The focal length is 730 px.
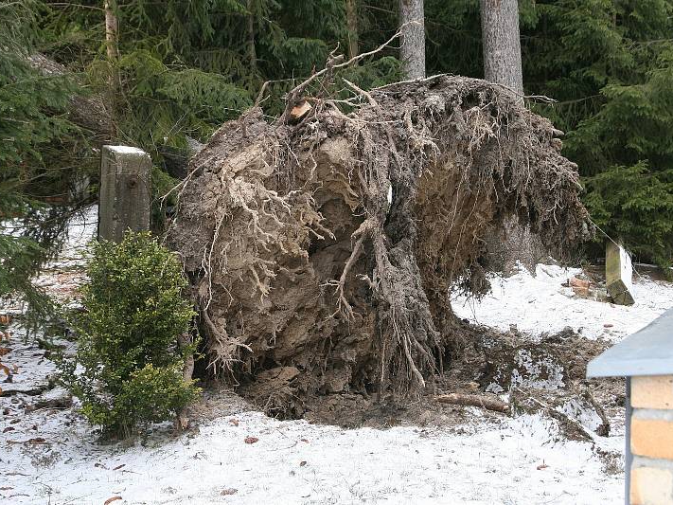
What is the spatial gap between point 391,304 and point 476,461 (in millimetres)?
1747

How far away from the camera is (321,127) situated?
708 centimetres

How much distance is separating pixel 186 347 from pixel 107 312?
2.47 feet

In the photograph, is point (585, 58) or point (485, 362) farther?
point (585, 58)

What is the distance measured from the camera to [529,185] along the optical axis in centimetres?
836

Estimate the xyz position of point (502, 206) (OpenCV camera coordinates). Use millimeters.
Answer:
(1961, -549, 8639)

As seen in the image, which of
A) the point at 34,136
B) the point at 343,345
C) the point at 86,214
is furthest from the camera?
the point at 86,214

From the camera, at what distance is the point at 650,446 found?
2582 millimetres

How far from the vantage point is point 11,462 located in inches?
225

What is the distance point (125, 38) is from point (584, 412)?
316 inches

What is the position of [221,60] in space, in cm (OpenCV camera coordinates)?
(-184, -306, 1169)

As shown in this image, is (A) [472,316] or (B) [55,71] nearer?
(B) [55,71]

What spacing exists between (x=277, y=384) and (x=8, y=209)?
9.65 ft

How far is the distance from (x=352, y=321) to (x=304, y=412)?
1.03 meters

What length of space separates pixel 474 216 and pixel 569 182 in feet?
3.81

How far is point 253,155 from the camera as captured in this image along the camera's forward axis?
7.07 m

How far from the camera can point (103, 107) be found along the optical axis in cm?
850

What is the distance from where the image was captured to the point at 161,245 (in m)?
6.67

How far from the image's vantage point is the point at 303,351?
748 centimetres

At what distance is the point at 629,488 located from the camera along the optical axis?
2642 mm

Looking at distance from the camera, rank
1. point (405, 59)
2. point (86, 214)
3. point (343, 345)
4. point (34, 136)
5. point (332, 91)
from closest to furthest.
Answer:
point (34, 136) < point (343, 345) < point (86, 214) < point (332, 91) < point (405, 59)

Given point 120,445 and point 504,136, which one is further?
point 504,136

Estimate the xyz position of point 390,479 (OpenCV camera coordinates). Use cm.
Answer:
(37, 157, 506)
